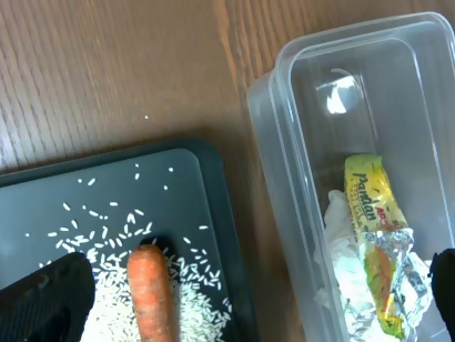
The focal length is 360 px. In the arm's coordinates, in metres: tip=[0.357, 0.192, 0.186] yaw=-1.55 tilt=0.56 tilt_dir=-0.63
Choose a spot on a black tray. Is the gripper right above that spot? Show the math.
Black tray: pixel (13, 220)
Where the gripper would land: (167, 182)
Gap right in the picture: about -0.103 m
Gap up in the picture: about -0.023 m
Picture right, in the arm's axes = (cos(yaw), sin(yaw)) = (cos(-1.55), sin(-1.55)) = (0.021, -1.000)
Picture up, in the arm's axes = (-sin(yaw), cos(yaw)) = (1.000, 0.021)
Move = gap right * picture right + gap up * picture up = -0.103 * (0.021, -1.000) + (-0.023) * (1.000, 0.021) = (-0.025, 0.103) m
New position = tip + move = (0.357, 0.192) + (-0.025, 0.103) = (0.332, 0.295) m
Distance to move = sqrt((-0.025)^2 + 0.103^2) = 0.106 m
Lined up (within 0.02 m)? 0.106 >= 0.02, so no
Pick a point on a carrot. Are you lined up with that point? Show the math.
Carrot: pixel (149, 292)
Where the gripper would land: (167, 182)
Gap right in the picture: about -0.016 m
Gap up in the picture: about -0.074 m
Picture right, in the arm's axes = (cos(yaw), sin(yaw)) = (cos(-1.55), sin(-1.55)) = (0.021, -1.000)
Picture up, in the arm's axes = (-sin(yaw), cos(yaw)) = (1.000, 0.021)
Move = gap right * picture right + gap up * picture up = -0.016 * (0.021, -1.000) + (-0.074) * (1.000, 0.021) = (-0.074, 0.014) m
New position = tip + move = (0.357, 0.192) + (-0.074, 0.014) = (0.283, 0.206) m
Distance to move = sqrt((-0.074)^2 + 0.014^2) = 0.075 m
Lined up (within 0.02 m)? 0.075 >= 0.02, so no
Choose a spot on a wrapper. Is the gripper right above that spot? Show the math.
Wrapper: pixel (380, 231)
Where the gripper would land: (167, 182)
Gap right in the picture: about 0.163 m
Gap up in the picture: about -0.041 m
Picture right, in the arm's axes = (cos(yaw), sin(yaw)) = (cos(-1.55), sin(-1.55)) = (0.021, -1.000)
Picture up, in the arm's axes = (-sin(yaw), cos(yaw)) = (1.000, 0.021)
Move = gap right * picture right + gap up * picture up = 0.163 * (0.021, -1.000) + (-0.041) * (1.000, 0.021) = (-0.038, -0.164) m
New position = tip + move = (0.357, 0.192) + (-0.038, -0.164) = (0.319, 0.028) m
Distance to move = sqrt((-0.038)^2 + (-0.164)^2) = 0.168 m
Lined up (within 0.02 m)? 0.168 >= 0.02, so no
